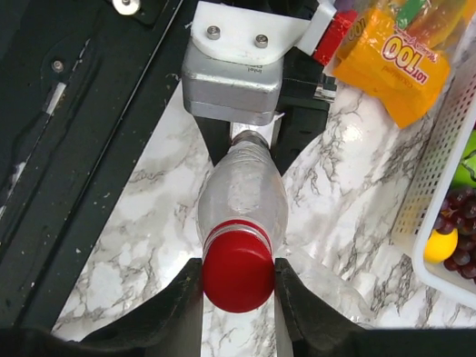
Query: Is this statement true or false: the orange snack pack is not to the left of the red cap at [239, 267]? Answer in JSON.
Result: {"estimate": "true"}
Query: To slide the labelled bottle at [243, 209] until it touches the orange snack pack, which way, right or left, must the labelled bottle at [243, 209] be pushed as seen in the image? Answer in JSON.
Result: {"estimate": "right"}
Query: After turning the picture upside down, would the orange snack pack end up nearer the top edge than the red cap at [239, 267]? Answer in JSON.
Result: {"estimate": "no"}
